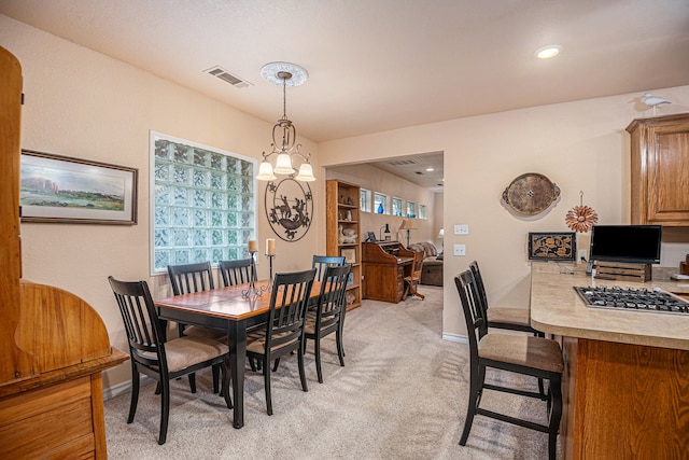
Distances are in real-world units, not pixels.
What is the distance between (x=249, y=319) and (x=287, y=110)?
2.33 m

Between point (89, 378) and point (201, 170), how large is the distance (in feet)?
8.27

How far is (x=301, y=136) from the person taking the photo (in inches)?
175

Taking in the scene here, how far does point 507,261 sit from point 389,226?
386 centimetres

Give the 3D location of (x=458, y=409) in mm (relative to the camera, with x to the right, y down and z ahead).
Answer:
(807, 1278, 2281)

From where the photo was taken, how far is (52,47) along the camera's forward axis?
2164mm

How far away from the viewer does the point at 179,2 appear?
1.83 meters

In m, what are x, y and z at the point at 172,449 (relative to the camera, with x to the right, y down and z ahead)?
(-1.00, 1.27, 1.86)

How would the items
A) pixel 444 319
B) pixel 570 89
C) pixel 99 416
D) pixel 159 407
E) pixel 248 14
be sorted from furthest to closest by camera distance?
1. pixel 444 319
2. pixel 570 89
3. pixel 159 407
4. pixel 248 14
5. pixel 99 416

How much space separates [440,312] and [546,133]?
2.85 meters

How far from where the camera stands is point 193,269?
2.86 meters

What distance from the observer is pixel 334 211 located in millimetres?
4867

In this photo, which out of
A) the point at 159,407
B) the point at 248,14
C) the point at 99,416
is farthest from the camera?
the point at 159,407

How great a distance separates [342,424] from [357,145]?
3.42 metres

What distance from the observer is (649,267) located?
8.07ft

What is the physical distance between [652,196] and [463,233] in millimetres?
1619

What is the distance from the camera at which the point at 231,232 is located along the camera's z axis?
11.4 ft

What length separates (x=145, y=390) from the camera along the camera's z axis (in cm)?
256

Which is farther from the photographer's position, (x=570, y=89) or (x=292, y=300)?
(x=570, y=89)

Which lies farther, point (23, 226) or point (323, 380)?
point (323, 380)

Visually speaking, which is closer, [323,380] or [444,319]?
[323,380]

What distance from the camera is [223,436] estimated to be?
6.48 feet

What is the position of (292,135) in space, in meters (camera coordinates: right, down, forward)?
(-0.69, -1.25, 4.25)
